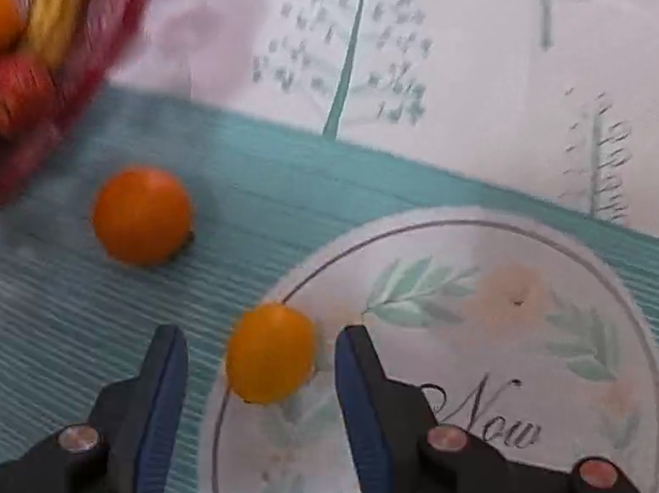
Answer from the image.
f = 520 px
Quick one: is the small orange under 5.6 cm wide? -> Yes
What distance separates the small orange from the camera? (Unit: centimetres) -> 17.2 cm
